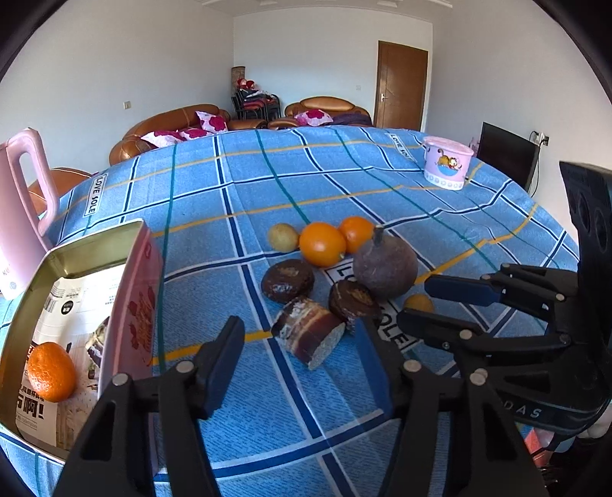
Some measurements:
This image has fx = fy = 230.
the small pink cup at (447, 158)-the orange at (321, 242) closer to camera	the orange
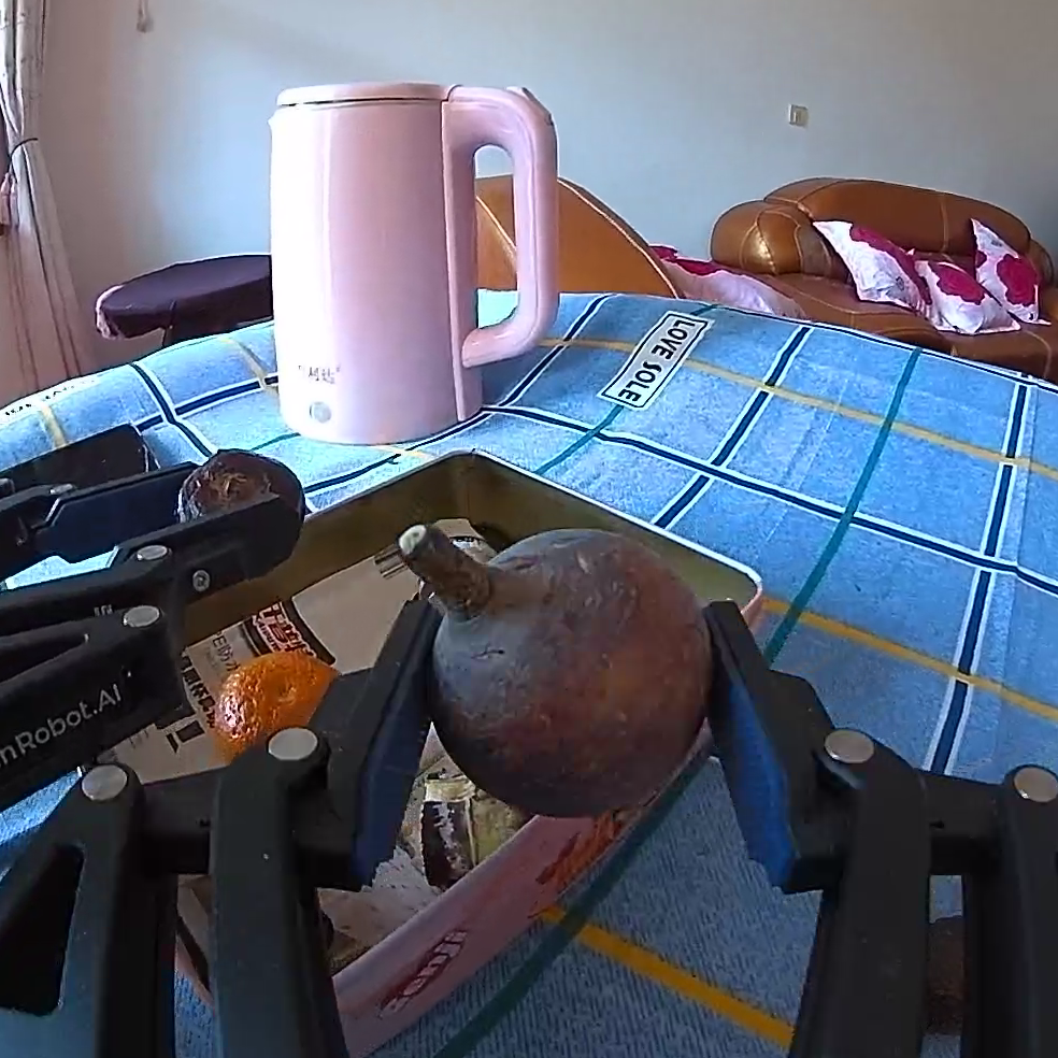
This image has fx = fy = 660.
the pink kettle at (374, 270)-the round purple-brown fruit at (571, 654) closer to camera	the round purple-brown fruit
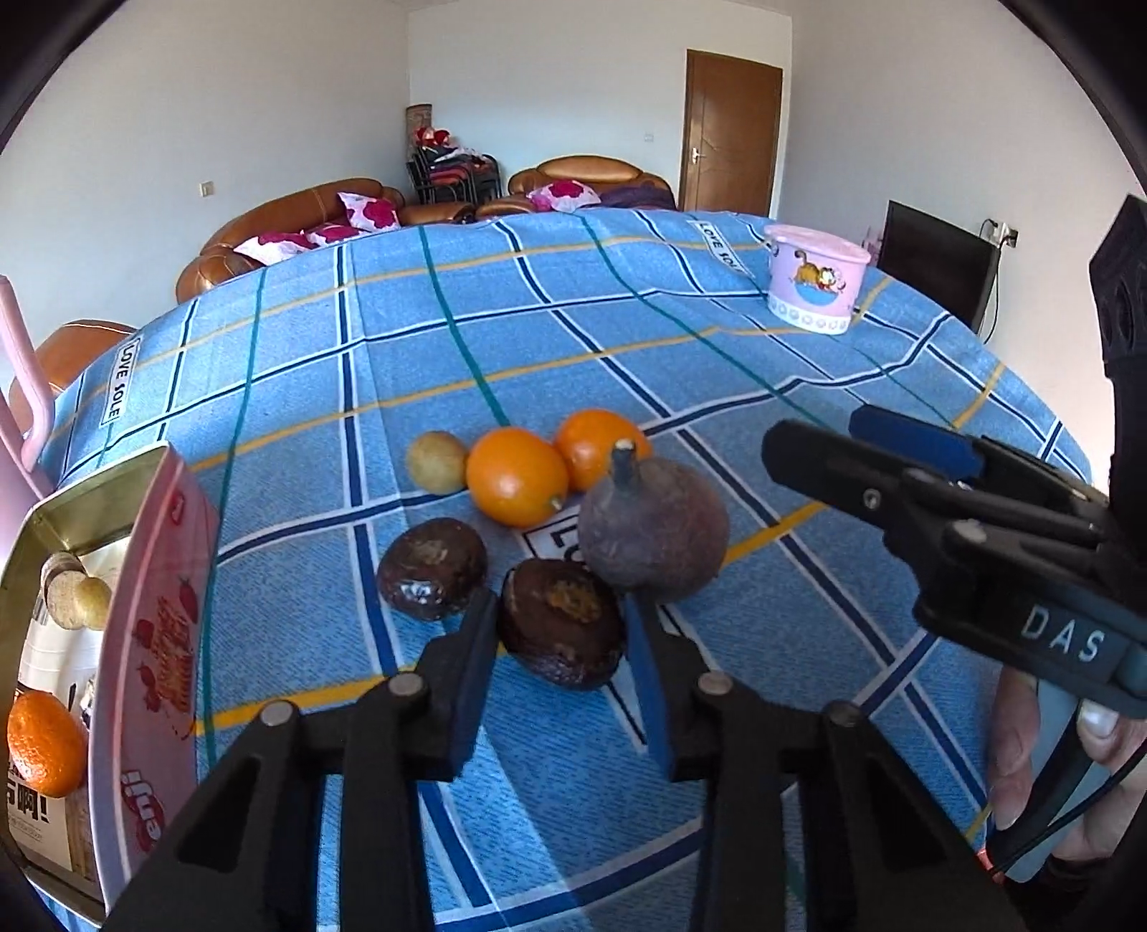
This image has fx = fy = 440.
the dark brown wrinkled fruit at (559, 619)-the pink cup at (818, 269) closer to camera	the dark brown wrinkled fruit
